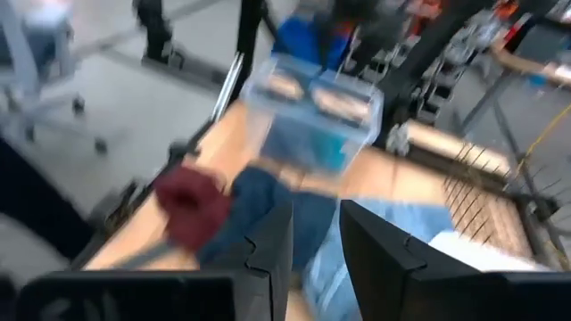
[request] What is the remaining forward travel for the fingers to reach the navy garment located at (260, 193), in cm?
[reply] 32.3 cm
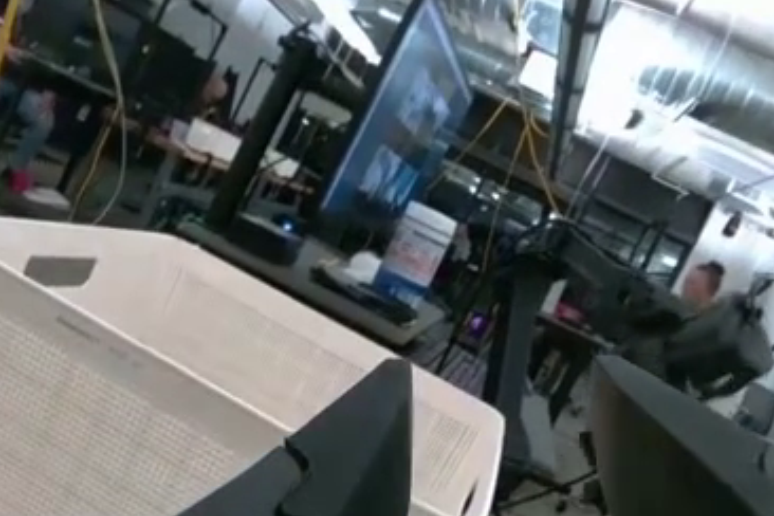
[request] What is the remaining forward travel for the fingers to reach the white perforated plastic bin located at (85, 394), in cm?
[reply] 22.3 cm
